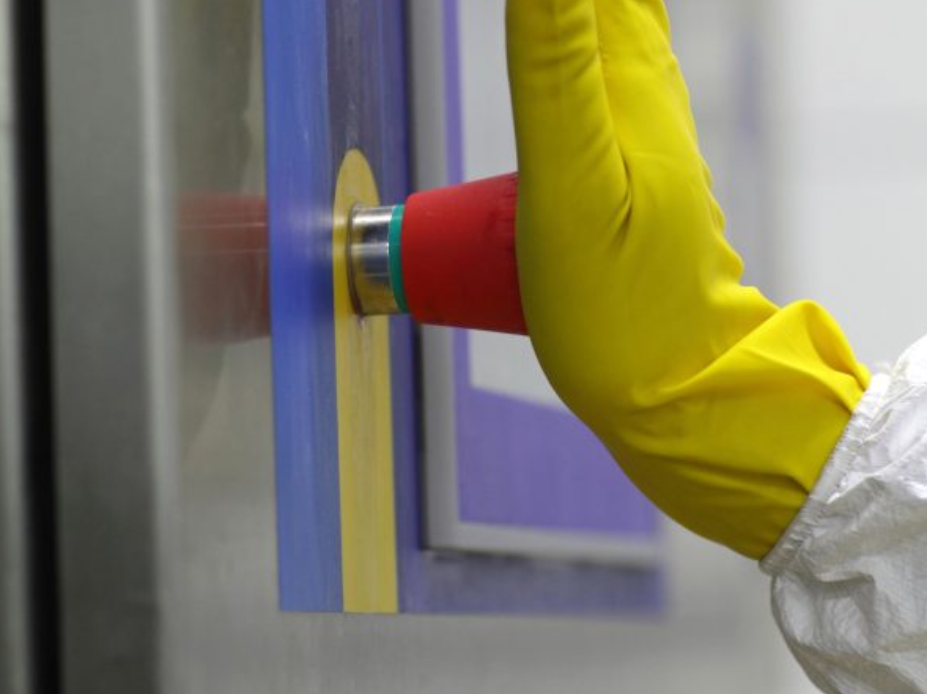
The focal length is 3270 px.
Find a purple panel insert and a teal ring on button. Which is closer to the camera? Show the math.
Purple panel insert: at (496, 425), depth ≈ 97.8 cm
Teal ring on button: at (395, 257), depth ≈ 85.4 cm
Depths: 85.4 < 97.8
Answer: teal ring on button
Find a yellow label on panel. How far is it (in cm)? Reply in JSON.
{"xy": [362, 416], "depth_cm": 87.7}
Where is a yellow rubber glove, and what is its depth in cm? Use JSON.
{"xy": [638, 175], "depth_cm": 81.1}
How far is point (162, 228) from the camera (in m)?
0.77
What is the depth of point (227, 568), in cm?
78.2
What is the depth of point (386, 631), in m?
0.88
